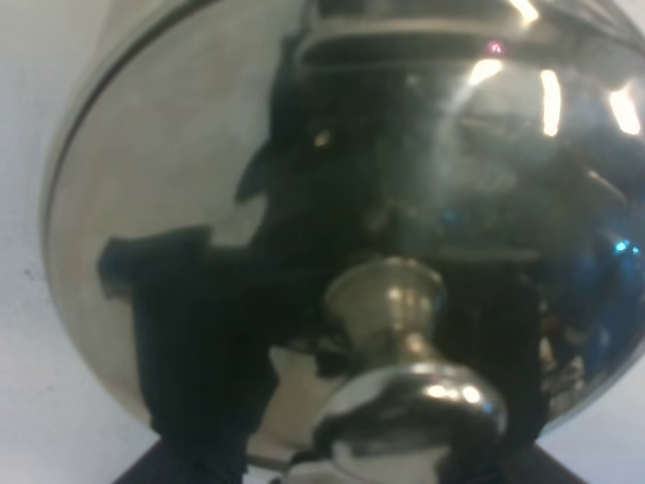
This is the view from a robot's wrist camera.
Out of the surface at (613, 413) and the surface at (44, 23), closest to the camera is the surface at (44, 23).
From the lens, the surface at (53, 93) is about 160 millimeters away.
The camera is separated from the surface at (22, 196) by 171 millimeters.
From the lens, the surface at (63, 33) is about 154 millimeters away.
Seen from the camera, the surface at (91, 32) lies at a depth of 152 millimeters.
